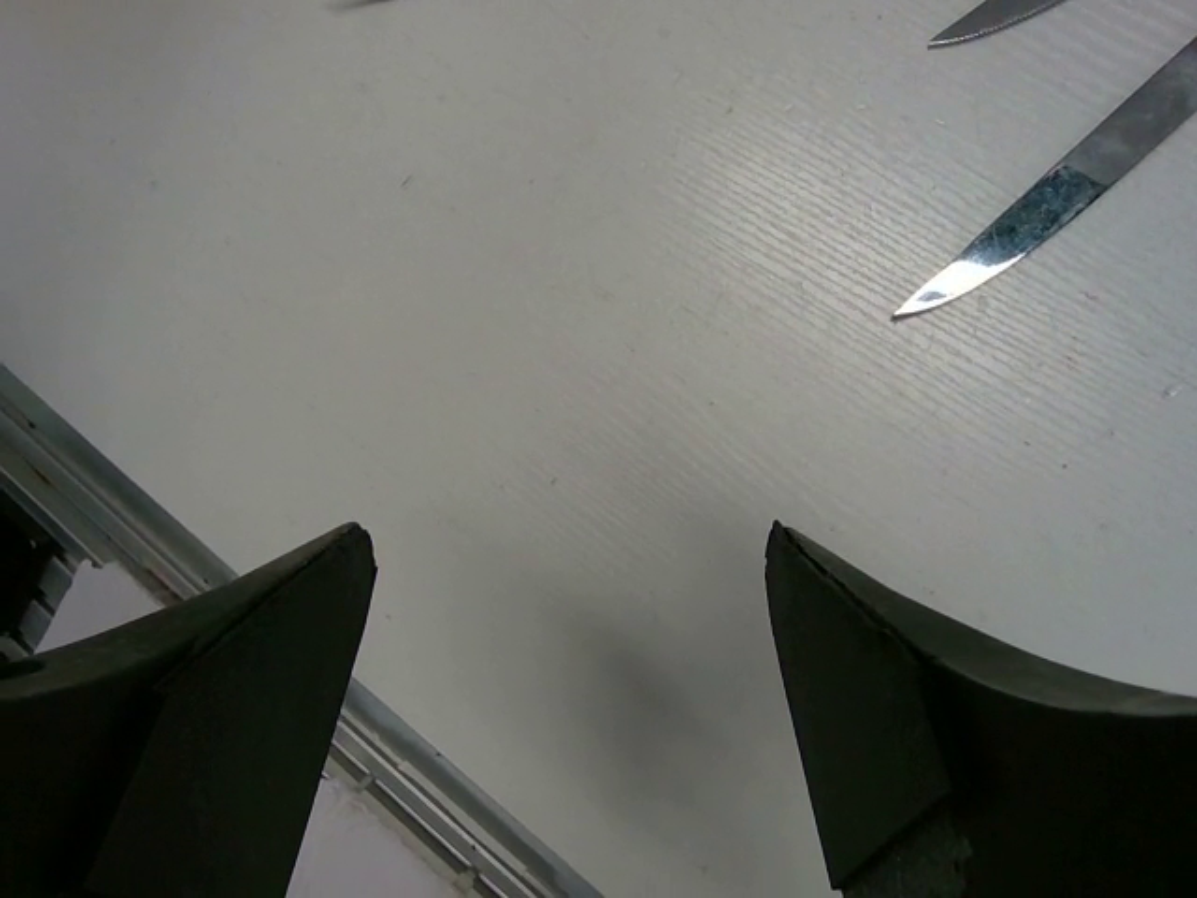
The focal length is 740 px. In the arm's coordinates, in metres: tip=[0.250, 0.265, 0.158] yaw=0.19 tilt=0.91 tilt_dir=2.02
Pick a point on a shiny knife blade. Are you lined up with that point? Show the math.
Shiny knife blade: at (1162, 103)
Spot straight below the gripper: (694, 496)
Offset right in the picture ≈ 0.152 m
Offset up in the picture ≈ 0.132 m
Picture right, in the arm's axes = (cos(yaw), sin(yaw)) = (cos(0.19), sin(0.19)) = (0.982, 0.189)
Picture up, in the arm's axes = (-sin(yaw), cos(yaw)) = (-0.189, 0.982)
Move = offset right × picture right + offset up × picture up = 0.152 × (0.982, 0.189) + 0.132 × (-0.189, 0.982) = (0.124, 0.158) m
New position = tip + move = (0.250, 0.265) + (0.124, 0.158) = (0.374, 0.423) m
Length of the move = √(0.124² + 0.158²) = 0.201 m
Lined up (within 0.02 m)? 0.201 ≥ 0.02, so no
